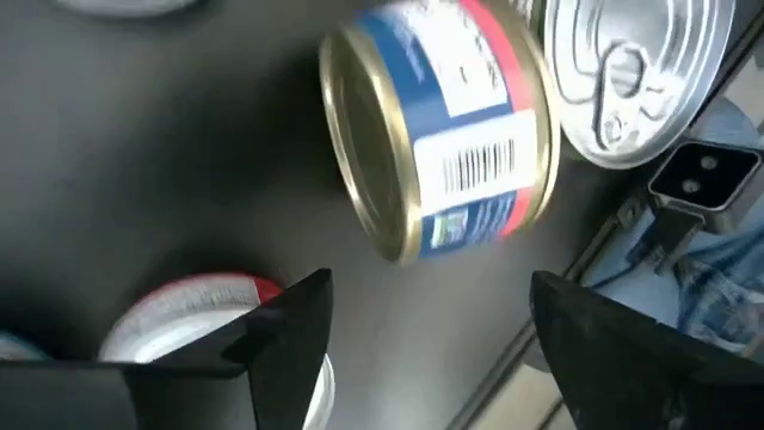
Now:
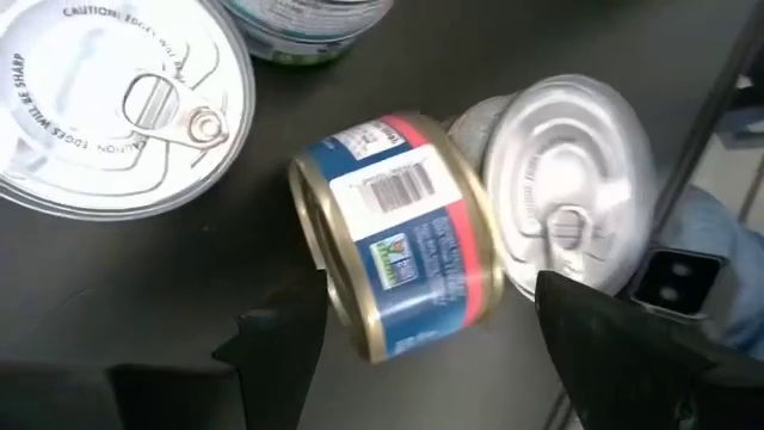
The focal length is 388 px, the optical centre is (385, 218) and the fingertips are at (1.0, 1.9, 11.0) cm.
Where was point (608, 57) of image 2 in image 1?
out of view
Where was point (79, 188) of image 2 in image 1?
out of view
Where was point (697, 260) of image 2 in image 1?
[732, 154]
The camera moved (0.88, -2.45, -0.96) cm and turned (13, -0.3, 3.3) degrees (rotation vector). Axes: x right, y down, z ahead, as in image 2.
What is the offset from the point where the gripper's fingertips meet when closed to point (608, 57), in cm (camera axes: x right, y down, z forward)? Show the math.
Match in image 1: out of view, so can't triangulate
Estimated depth ≈ 24.9 cm
Right of the camera ≈ 14.5 cm
Down from the camera ≈ -10.4 cm
Offset = (right, down, depth) − fingertips = (14.5, -10.4, 24.9) − (1.0, 1.9, 11.0) = (13.5, -12.3, 13.9) cm
Between the fingers? no
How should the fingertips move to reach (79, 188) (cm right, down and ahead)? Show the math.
Match in image 1: out of view, so can't triangulate
Estimated depth ≈ 10.6 cm
Right of the camera = (x − centre x) × depth ÷ focal length = (79 − 385) × 10.6 ÷ 388 = -8.4 cm
Down from the camera = (y − centre y) × depth ÷ focal length = (188 − 218) × 10.6 ÷ 388 = -0.8 cm
Offset = (right, down, depth) − fingertips = (-8.4, -0.8, 10.6) − (1.0, 1.9, 11.0) = (-9.4, -2.7, -0.4) cm
Between the fingers? no
